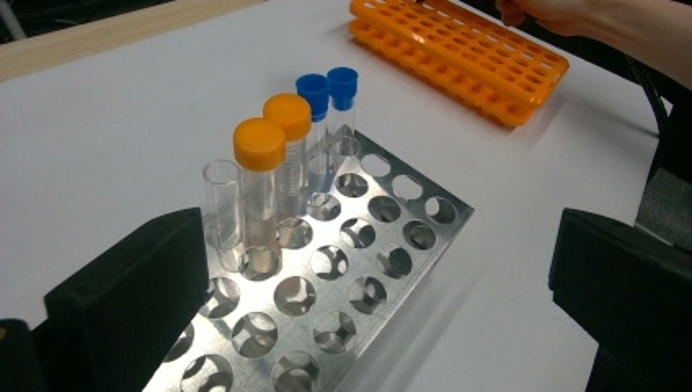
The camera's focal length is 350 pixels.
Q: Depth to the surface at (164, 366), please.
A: about 13.3 centimeters
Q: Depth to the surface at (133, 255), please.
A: about 6.4 centimeters
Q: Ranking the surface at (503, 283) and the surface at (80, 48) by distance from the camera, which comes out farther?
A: the surface at (80, 48)
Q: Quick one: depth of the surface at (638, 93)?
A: about 48.1 centimeters
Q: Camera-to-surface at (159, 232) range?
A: about 7.2 centimeters
